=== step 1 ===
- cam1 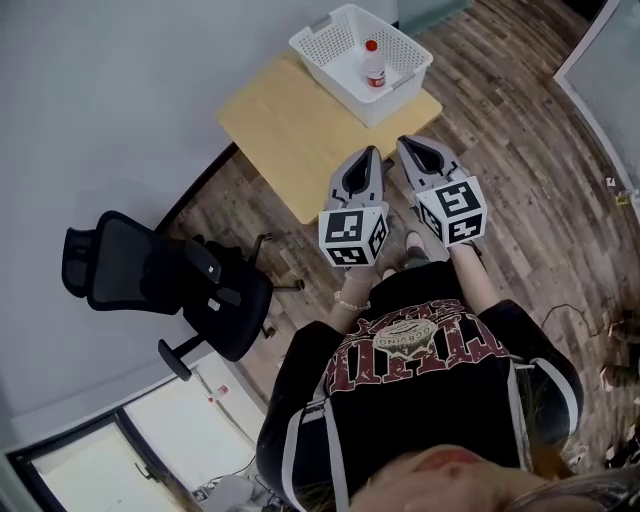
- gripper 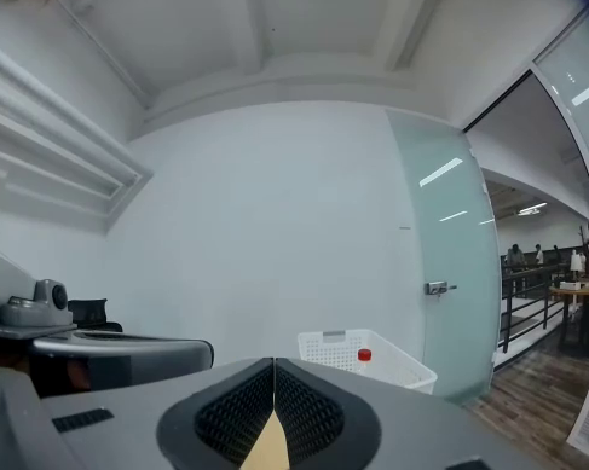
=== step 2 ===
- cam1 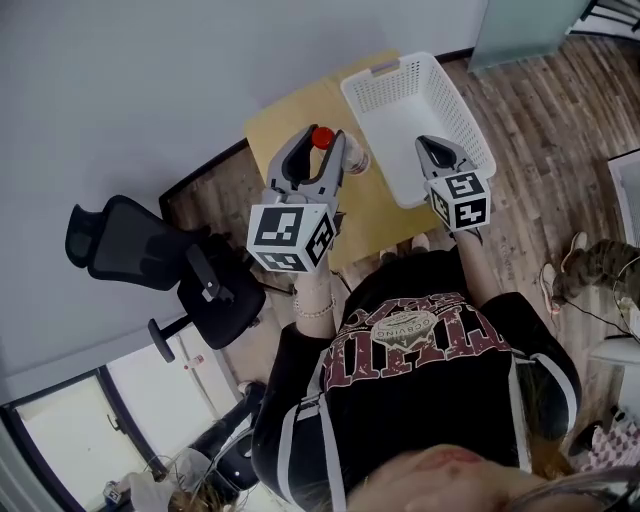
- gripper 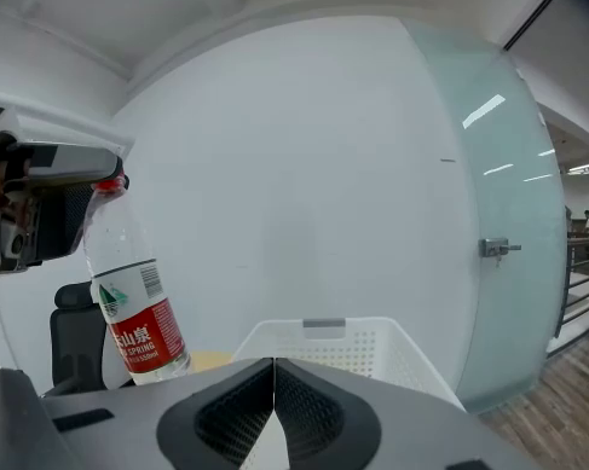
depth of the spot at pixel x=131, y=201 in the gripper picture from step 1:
113cm
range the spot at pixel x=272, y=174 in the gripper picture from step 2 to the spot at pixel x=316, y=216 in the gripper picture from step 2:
28cm
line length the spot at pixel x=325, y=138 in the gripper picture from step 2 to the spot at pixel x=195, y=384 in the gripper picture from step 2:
91cm
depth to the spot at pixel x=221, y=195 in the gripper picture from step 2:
86cm
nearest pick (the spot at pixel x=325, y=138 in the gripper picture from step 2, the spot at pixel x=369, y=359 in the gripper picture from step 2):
the spot at pixel x=369, y=359 in the gripper picture from step 2
